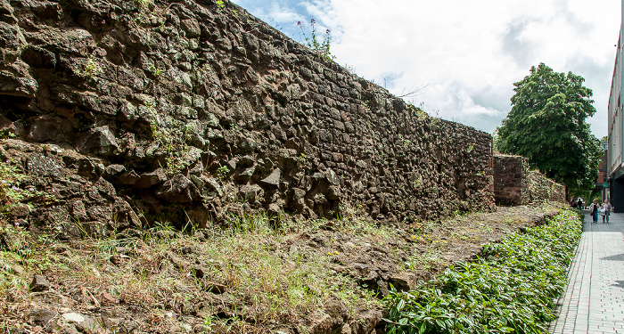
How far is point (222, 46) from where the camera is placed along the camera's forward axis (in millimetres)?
4684

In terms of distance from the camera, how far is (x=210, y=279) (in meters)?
3.06

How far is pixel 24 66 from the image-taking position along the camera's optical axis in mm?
3016

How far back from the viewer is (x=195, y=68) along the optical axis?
4.30m

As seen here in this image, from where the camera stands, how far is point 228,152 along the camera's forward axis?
4594mm

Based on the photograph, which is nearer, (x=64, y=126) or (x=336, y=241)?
(x=64, y=126)

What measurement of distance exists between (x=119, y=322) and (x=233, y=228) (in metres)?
2.21

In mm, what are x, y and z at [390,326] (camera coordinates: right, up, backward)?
(698, -1412, -3451)

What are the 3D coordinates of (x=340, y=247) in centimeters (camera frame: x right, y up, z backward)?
(34, -98, -474)

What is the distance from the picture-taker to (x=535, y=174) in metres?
18.8

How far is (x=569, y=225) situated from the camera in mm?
13258

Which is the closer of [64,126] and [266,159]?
[64,126]

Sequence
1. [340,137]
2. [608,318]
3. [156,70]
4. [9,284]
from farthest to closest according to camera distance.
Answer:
1. [340,137]
2. [608,318]
3. [156,70]
4. [9,284]

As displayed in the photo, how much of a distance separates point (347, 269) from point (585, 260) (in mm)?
7689

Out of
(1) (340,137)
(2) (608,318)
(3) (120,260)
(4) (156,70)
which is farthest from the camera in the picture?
(1) (340,137)

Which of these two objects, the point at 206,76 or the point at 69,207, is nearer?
the point at 69,207

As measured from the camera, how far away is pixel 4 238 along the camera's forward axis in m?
2.67

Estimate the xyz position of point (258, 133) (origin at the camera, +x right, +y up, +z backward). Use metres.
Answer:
(-0.68, 0.43, -5.00)

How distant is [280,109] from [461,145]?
7.64 meters

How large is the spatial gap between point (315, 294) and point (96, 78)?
2.63 meters

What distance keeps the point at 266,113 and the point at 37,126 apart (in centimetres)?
263

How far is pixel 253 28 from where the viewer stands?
5.24m

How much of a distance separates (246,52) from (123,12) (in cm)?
166
